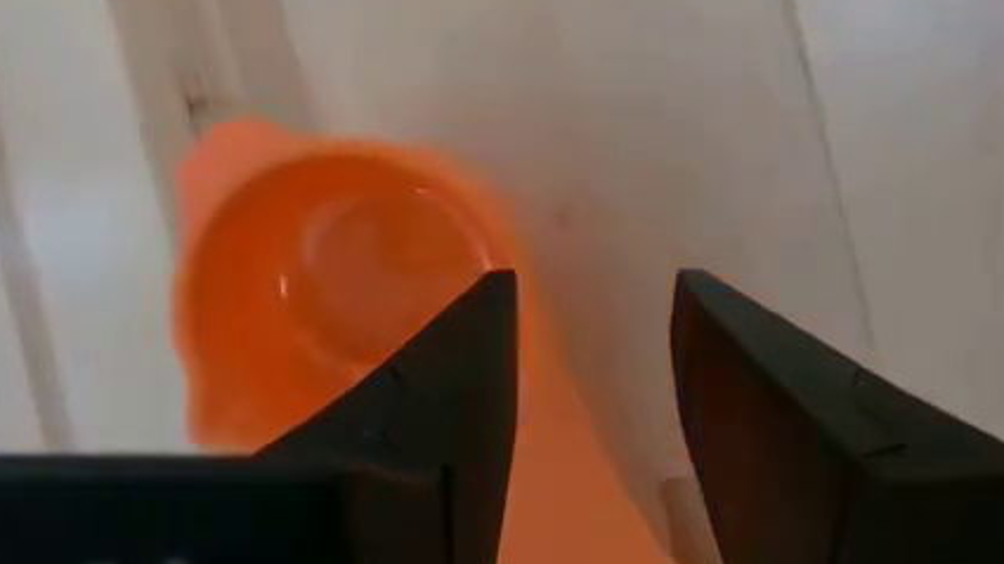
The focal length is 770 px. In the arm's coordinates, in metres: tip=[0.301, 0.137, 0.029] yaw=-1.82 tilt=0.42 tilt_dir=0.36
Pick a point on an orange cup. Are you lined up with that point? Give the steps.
Orange cup: pixel (343, 230)
Where the gripper would land: (632, 273)
Gap right in the image ≈ -0.054 m
Gap up in the image ≈ 0.007 m
Image right, in the arm's axes = (cos(yaw), sin(yaw)) = (cos(-1.82), sin(-1.82)) = (-0.247, -0.969)
Image up, in the arm's axes = (-sin(yaw), cos(yaw)) = (0.969, -0.247)
Move = gap right · image right + gap up · image up = -0.054 · (-0.247, -0.969) + 0.007 · (0.969, -0.247) = (0.020, 0.051) m
New position = tip + move = (0.301, 0.137) + (0.020, 0.051) = (0.321, 0.188) m
Length of the move = √(0.020² + 0.051²) = 0.055 m
Lined up (within 0.02 m)? 0.055 ≥ 0.02, so no
